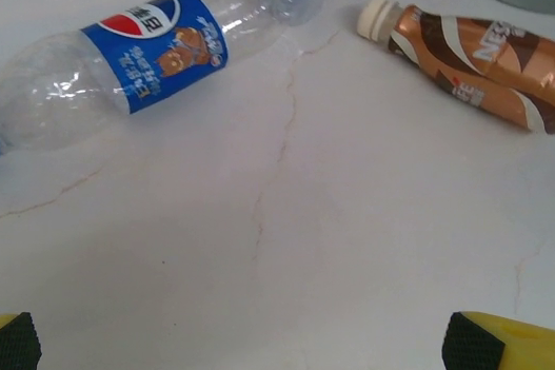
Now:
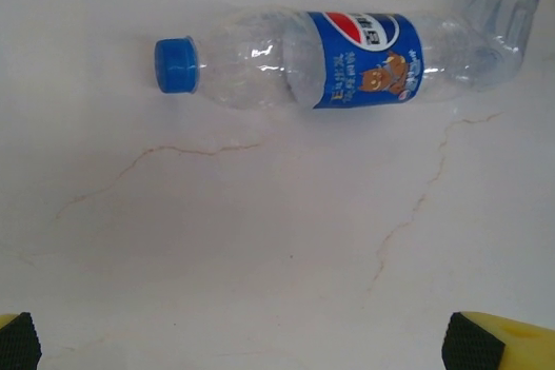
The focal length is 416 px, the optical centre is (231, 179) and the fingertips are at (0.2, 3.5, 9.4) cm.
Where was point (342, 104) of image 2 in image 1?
[156, 97]
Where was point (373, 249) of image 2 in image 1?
[247, 217]
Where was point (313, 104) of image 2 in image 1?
[128, 110]
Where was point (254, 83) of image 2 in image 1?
[58, 118]
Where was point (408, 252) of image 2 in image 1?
[283, 205]
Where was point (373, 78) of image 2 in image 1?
[171, 60]
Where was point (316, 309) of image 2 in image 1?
[205, 301]
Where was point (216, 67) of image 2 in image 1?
[5, 123]
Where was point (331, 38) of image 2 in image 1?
[109, 43]
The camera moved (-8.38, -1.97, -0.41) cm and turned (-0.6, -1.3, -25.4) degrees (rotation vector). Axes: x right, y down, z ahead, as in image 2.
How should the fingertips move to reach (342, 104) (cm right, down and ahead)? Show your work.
Same point in image 1: (156, 97)
Lens distortion: small
Without the rotation = (156, 97) rotated by (0.6, 1.3, 25.4) degrees = (209, 71)
Disparity in x = 209 − 342 = -133 px
Pixels from centre = 209 − 231 = -22 px
Depth = (focal length × move right − pixels from centre × move ahead) ÷ disparity = (416 × (-8.38) − (-22) × (-0.41)) ÷ (-133) = (-3486.08 − 9.02) ÷ (-133) = -3495.1 ÷ (-133) = 26.3 cm
Right of the camera = (x − centre x) × depth ÷ focal length = (342 − 231) × 26.3 ÷ 416 = 7.0 cm
Down from the camera = (y − centre y) × depth ÷ focal length = (104 − 179) × 26.3 ÷ 416 = -4.7 cm
From the fingertips = (right, down, depth) − fingertips = (7.0, -4.7, 26.3) − (0.2, 3.5, 9.4) = (6.8, -8.2, 16.9) cm
Between the fingers? no
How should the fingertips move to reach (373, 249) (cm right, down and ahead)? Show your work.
Same point in image 1: (247, 217)
Lens distortion: small
Without the rotation = (247, 217) rotated by (0.6, 1.3, 25.4) degrees = (239, 218)
Disparity in x = 239 − 373 = -134 px
Pixels from centre = 239 − 231 = 8 px
Depth = (focal length × move right − pixels from centre × move ahead) ÷ disparity = (416 × (-8.38) − 8 × (-0.41)) ÷ (-134) = (-3486.08 − (-3.28)) ÷ (-134) = -3482.8 ÷ (-134) = 26.0 cm
Right of the camera = (x − centre x) × depth ÷ focal length = (373 − 231) × 26.0 ÷ 416 = 8.9 cm
Down from the camera = (y − centre y) × depth ÷ focal length = (249 − 179) × 26.0 ÷ 416 = 4.4 cm
From the fingertips = (right, down, depth) − fingertips = (8.9, 4.4, 26.0) − (0.2, 3.5, 9.4) = (8.7, 0.9, 16.6) cm
Between the fingers? no
